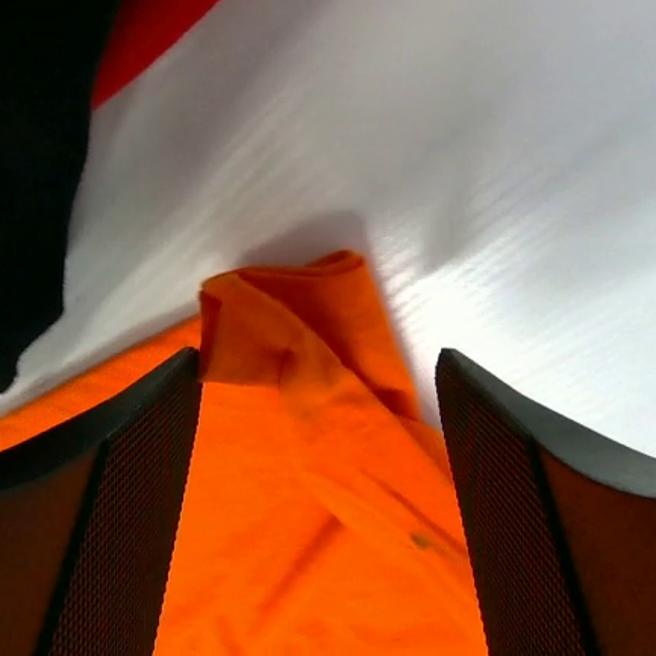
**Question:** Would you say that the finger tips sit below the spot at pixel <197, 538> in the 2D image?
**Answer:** no

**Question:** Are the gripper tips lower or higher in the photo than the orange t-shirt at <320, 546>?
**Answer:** higher

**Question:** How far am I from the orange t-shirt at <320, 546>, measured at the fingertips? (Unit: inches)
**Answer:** 4.3

